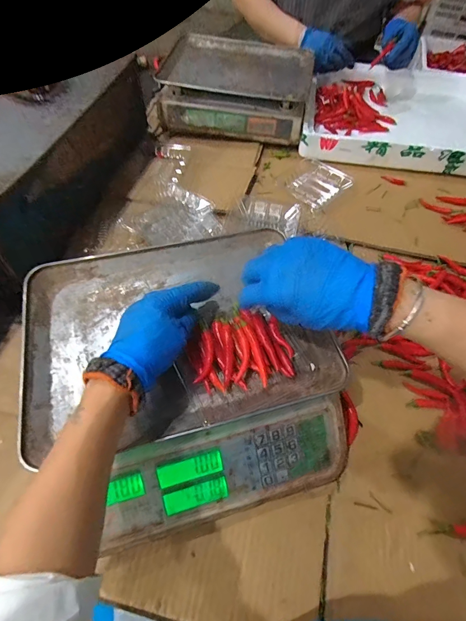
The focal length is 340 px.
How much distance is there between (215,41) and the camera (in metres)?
0.80

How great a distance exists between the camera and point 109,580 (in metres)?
0.36

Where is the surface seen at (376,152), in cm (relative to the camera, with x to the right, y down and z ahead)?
(29.6, -32.7, 70.1)

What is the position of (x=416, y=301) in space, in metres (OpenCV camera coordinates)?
(0.147, -0.007, 0.271)

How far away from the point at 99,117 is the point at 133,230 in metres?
0.20

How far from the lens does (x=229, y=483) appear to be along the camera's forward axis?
374mm

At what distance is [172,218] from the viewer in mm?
617

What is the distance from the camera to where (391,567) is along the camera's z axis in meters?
0.37

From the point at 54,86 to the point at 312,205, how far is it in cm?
49.0

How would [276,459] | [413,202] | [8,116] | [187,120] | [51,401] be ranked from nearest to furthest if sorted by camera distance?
[51,401]
[276,459]
[8,116]
[413,202]
[187,120]

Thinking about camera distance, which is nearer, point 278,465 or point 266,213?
point 278,465

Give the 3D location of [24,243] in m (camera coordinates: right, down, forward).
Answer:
(-0.304, -0.099, 0.495)

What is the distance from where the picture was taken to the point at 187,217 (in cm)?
62.0

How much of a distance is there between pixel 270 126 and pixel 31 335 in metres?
0.63

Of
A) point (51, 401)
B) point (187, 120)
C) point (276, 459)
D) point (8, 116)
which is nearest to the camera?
point (51, 401)

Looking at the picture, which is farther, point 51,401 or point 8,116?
point 8,116

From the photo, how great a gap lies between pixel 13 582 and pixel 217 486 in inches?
8.33

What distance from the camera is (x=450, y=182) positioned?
70.9 centimetres

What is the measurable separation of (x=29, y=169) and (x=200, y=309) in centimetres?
32.6

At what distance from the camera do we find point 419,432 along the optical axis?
1.466 ft

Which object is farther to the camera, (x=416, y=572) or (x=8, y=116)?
(x=8, y=116)

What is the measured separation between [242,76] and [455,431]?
2.565ft

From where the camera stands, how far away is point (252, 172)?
70.1 centimetres
